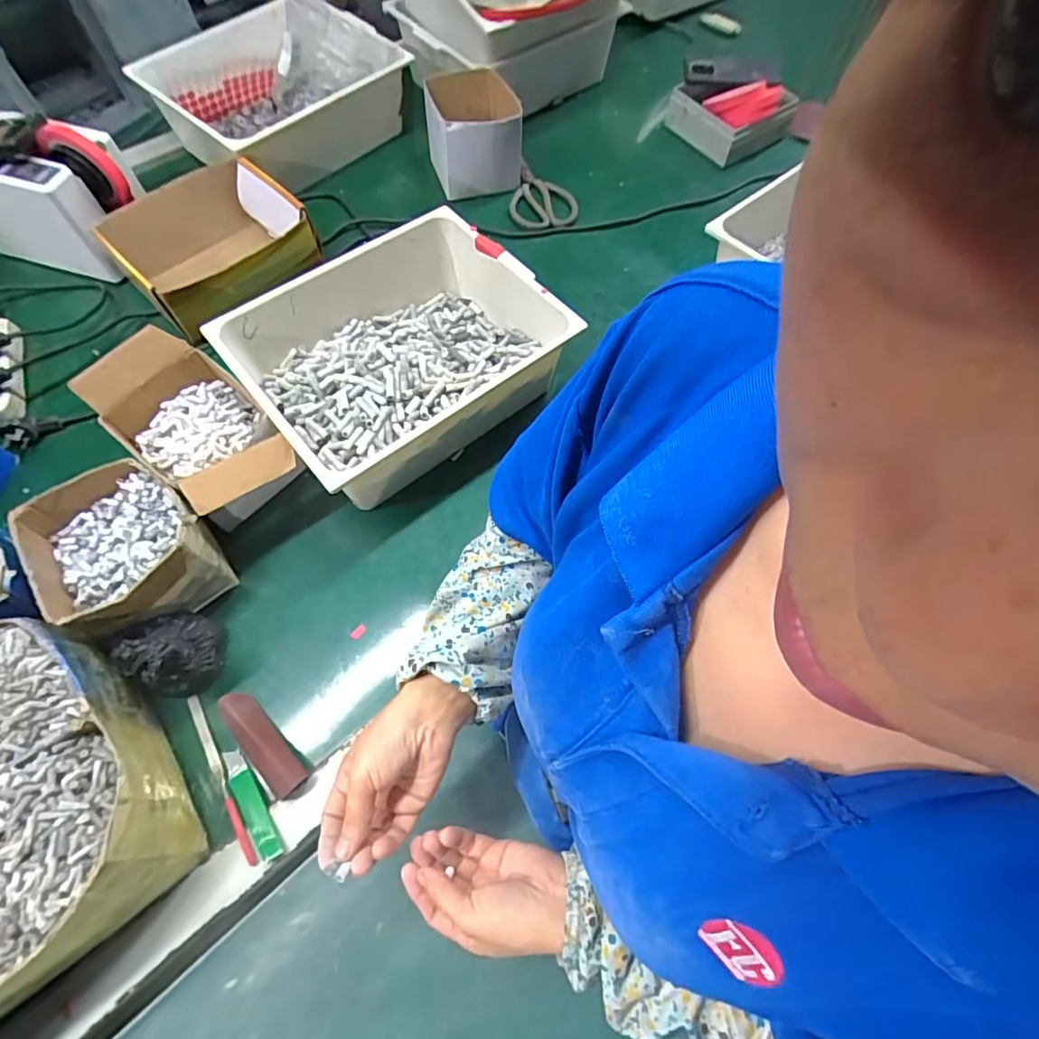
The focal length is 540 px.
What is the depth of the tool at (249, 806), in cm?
51.9
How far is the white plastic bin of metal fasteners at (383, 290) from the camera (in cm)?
68.8
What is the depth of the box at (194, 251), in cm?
79.4
